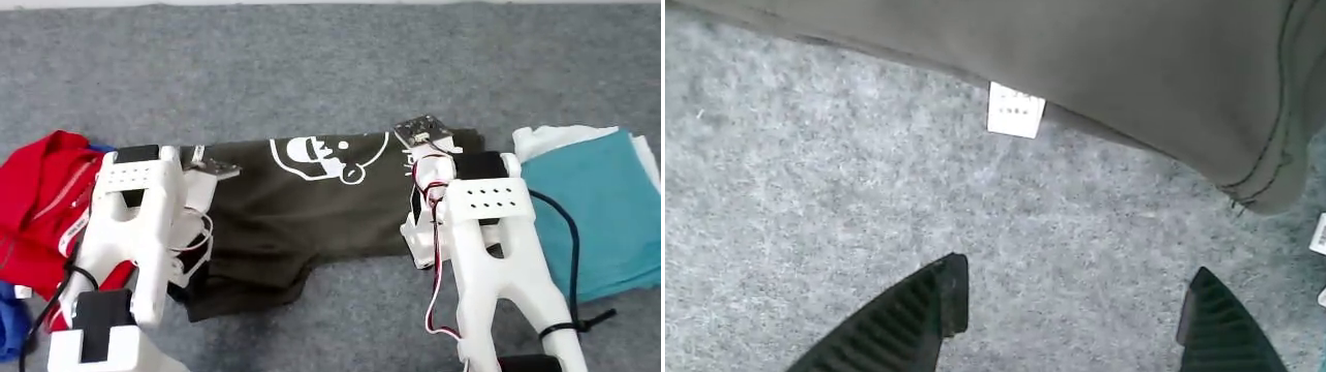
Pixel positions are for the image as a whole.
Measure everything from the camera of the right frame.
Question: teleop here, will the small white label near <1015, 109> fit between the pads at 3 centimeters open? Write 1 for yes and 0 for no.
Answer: 1

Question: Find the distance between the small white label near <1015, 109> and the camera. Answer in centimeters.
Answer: 15.2 centimeters

